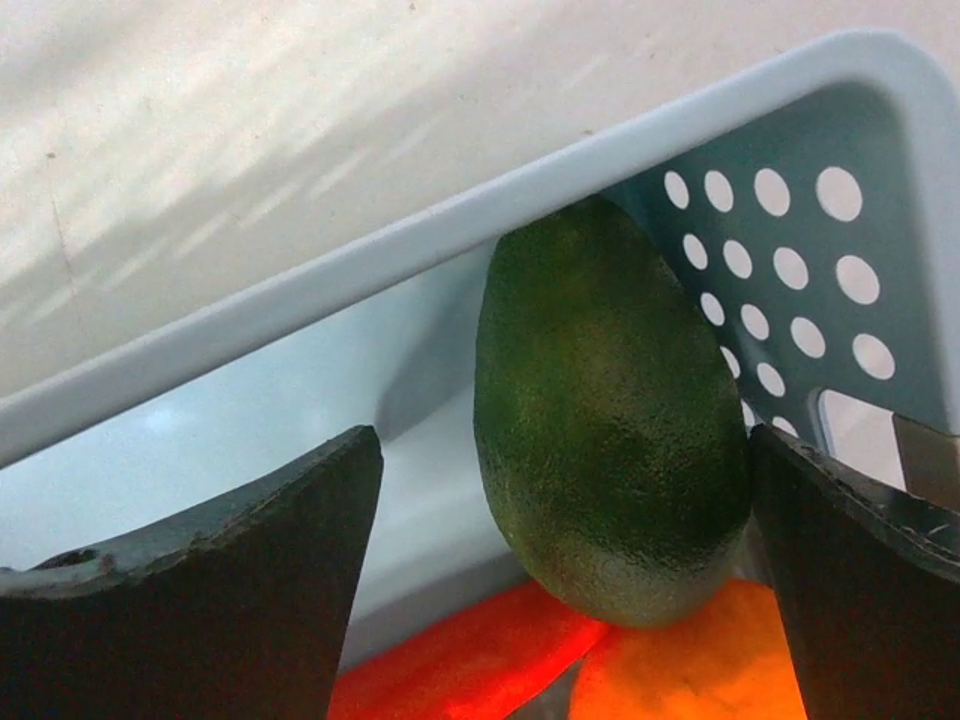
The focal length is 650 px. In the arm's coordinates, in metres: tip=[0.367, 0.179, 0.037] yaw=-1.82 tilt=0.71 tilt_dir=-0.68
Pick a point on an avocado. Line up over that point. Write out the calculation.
Avocado: at (609, 420)
Going straight down, the gripper lands at: (562, 436)
Error right in the image ≈ 0.000 m
Error up in the image ≈ 0.012 m
Image right, in the arm's axes = (cos(yaw), sin(yaw)) = (cos(-1.82), sin(-1.82)) = (-0.247, -0.969)
Image up, in the arm's axes = (-sin(yaw), cos(yaw)) = (0.969, -0.247)
Move = error right * image right + error up * image up = 0.000 * (-0.247, -0.969) + 0.012 * (0.969, -0.247) = (0.012, -0.003) m
Goal = tip + move = (0.367, 0.179) + (0.012, -0.003) = (0.379, 0.176) m
Distance to move = sqrt(0.012^2 + (-0.003)^2) = 0.012 m
Already lined up (within 0.02 m)? 0.012 < 0.02, so yes
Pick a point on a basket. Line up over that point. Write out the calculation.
Basket: at (791, 180)
Going straight down, the gripper lands at: (562, 436)
Error right in the image ≈ 0.027 m
Error up in the image ≈ 0.056 m
Image right, in the arm's axes = (cos(yaw), sin(yaw)) = (cos(-1.82), sin(-1.82)) = (-0.247, -0.969)
Image up, in the arm's axes = (-sin(yaw), cos(yaw)) = (0.969, -0.247)
Move = error right * image right + error up * image up = 0.027 * (-0.247, -0.969) + 0.056 * (0.969, -0.247) = (0.048, -0.040) m
Goal = tip + move = (0.367, 0.179) + (0.048, -0.040) = (0.415, 0.139) m
Distance to move = sqrt(0.048^2 + (-0.040)^2) = 0.062 m
Already lined up (within 0.02 m)? 0.062 >= 0.02, so no
